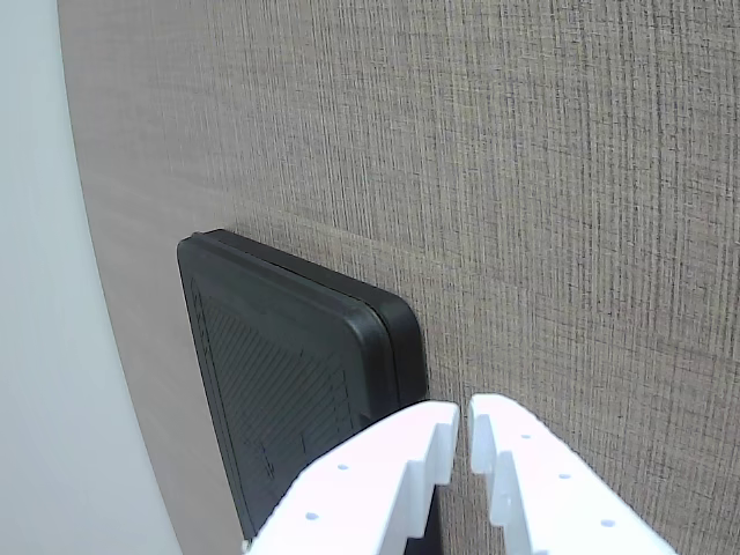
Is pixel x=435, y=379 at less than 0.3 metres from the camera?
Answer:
Yep
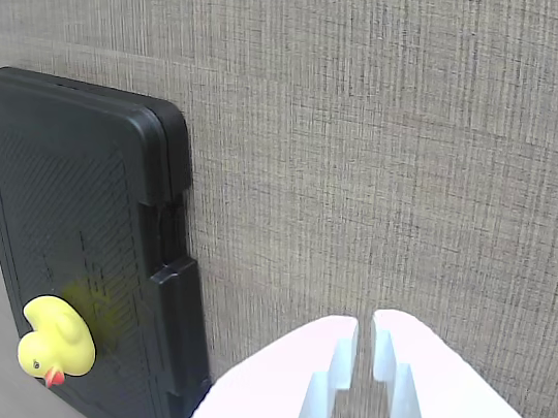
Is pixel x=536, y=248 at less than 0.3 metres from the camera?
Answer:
Yep
